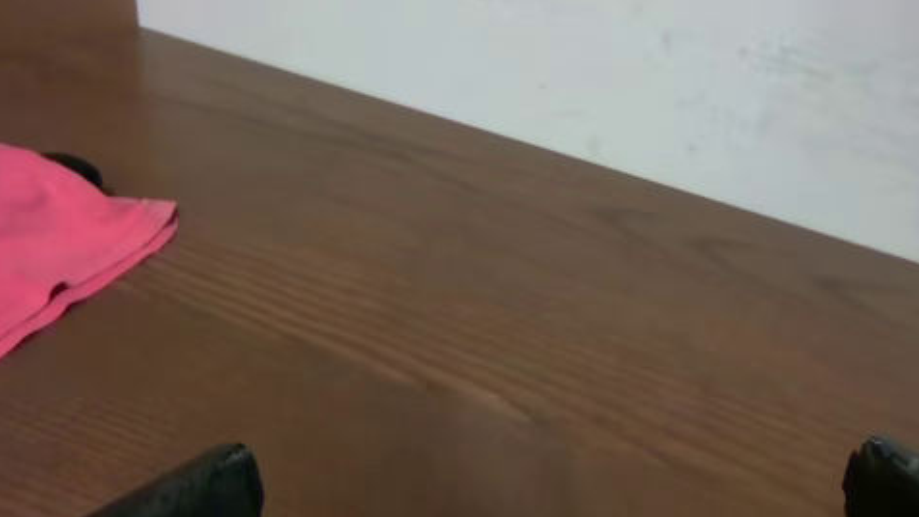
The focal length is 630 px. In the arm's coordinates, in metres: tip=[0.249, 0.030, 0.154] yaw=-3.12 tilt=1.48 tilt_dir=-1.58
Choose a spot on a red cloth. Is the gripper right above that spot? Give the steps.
Red cloth: pixel (37, 240)
Spot straight below the gripper: below the picture
Gap right in the picture ≈ -0.244 m
Gap up in the picture ≈ 0.223 m
Picture right, in the arm's axes = (cos(yaw), sin(yaw)) = (cos(-3.12), sin(-3.12)) = (-1.000, -0.022)
Picture up, in the arm's axes = (-sin(yaw), cos(yaw)) = (0.022, -1.000)
Move = gap right × picture right + gap up × picture up = -0.244 × (-1.000, -0.022) + 0.223 × (0.022, -1.000) = (0.249, -0.218) m
Goal = tip + move = (0.249, 0.030) + (0.249, -0.218) = (0.498, -0.188) m
Length of the move = √(0.249² + (-0.218)²) = 0.331 m
Lined up (within 0.02 m)? 0.331 ≥ 0.02, so no
